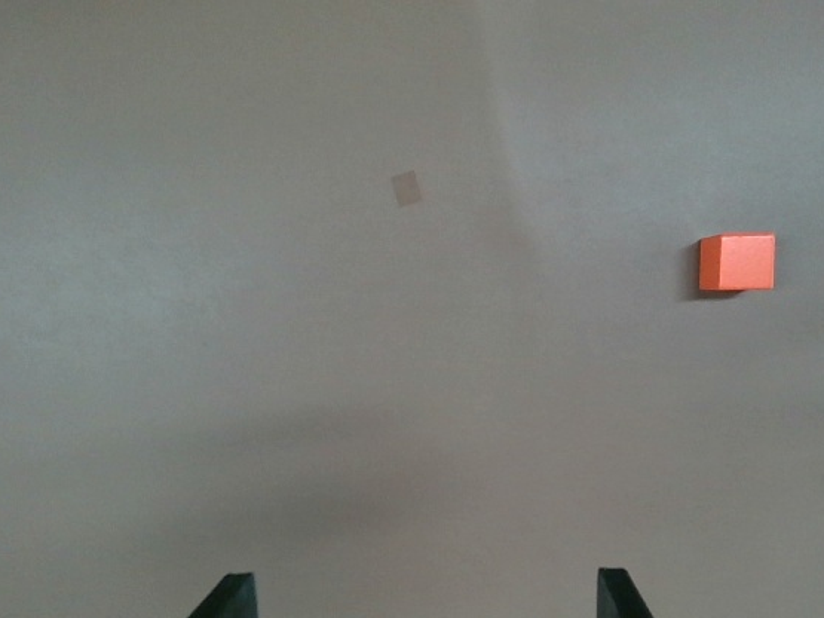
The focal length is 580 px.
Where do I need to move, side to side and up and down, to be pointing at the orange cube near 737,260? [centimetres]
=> Depth aside, aligning with the orange cube near 737,260 needs a move of 24.8cm right and 12.2cm up.
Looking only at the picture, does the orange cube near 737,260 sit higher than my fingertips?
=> Yes.
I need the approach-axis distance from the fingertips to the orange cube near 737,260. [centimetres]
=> Looking down the gripper's axis, the fingertips are behind the orange cube near 737,260 by 35.1cm.
